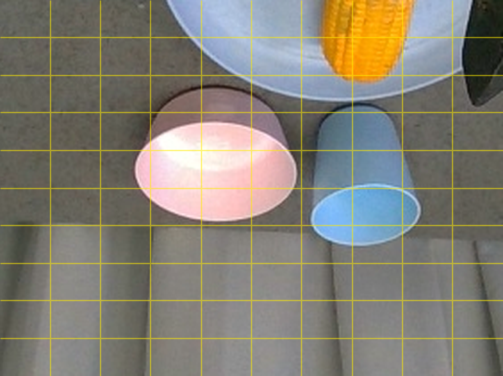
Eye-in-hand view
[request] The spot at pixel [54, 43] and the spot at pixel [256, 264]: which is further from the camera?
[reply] The spot at pixel [256, 264] is more distant.
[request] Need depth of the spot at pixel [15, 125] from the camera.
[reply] 558 mm from the camera.
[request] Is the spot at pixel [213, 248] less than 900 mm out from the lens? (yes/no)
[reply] yes
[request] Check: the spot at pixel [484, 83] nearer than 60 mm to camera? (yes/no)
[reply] no
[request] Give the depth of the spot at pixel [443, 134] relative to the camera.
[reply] 569 mm from the camera.
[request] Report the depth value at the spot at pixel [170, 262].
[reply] Approximately 670 mm.
